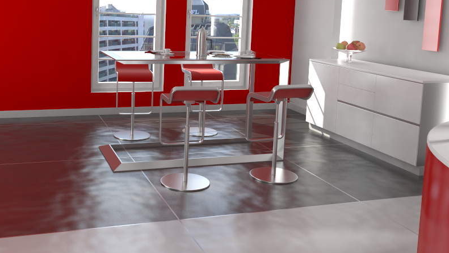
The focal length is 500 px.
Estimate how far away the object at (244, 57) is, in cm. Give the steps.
Edges: (234, 56), (255, 57)
Actual span ≈ 20.7 cm
Span in the image = √((255 − 234)² + (57 − 56)²) = 21 px
Depth = focal length × actual span ÷ span in the image = 500 × 20.7 ÷ 21 = 492.9 cm
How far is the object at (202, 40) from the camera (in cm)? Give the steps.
Edges: (202, 27), (201, 57)
Actual span ≈ 30.4 cm
Span in the image = √((202 − 201)² + (57 − 27)²) = 30 px
Depth = focal length × actual span ÷ span in the image = 500 × 30.4 ÷ 30 = 506.7 cm
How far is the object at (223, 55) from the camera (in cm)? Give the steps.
Edges: (210, 54), (232, 53)
Actual span ≈ 21.4 cm
Span in the image = √((232 − 210)² + (54 − 53)²) = 22 px
Depth = focal length × actual span ÷ span in the image = 500 × 21.4 ÷ 22 = 486.4 cm
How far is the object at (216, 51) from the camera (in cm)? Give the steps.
Edges: (207, 51), (228, 51)
Actual span ≈ 22.1 cm
Span in the image = 228 − 207 = 21 px
Depth = focal length × actual span ÷ span in the image = 500 × 22.1 ÷ 21 = 526.2 cm
